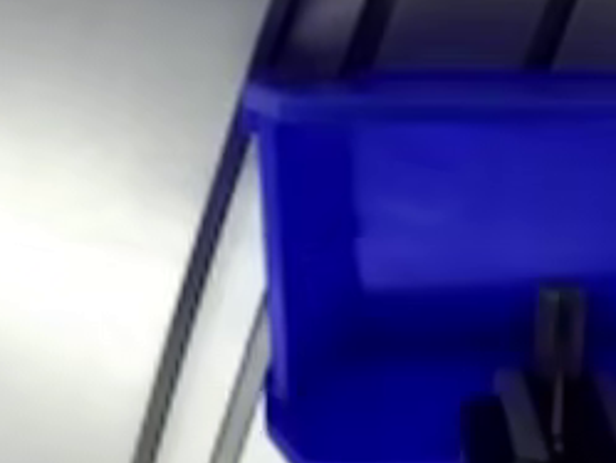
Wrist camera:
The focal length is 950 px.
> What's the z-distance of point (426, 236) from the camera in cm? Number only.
29.4
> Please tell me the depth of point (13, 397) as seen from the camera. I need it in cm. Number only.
31.4
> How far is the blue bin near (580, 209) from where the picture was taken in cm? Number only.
28.7
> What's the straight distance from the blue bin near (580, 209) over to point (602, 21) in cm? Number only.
5.9
